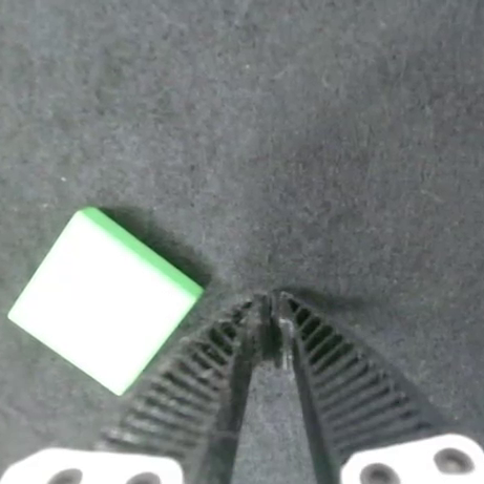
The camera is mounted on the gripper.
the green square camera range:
11.7 centimetres.
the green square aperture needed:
3.5 centimetres.
